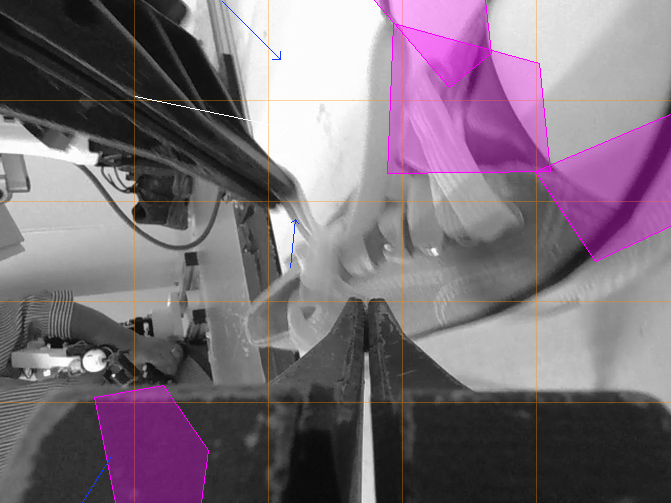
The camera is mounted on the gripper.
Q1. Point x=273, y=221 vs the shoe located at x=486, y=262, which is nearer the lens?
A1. shoe located at x=486, y=262

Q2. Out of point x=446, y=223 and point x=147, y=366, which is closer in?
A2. point x=446, y=223

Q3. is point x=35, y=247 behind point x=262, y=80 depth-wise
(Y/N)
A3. Y

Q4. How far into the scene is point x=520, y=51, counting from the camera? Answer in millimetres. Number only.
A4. 104

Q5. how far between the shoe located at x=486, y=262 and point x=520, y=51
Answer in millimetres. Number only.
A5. 59

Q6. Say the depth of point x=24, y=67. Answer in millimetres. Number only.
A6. 127

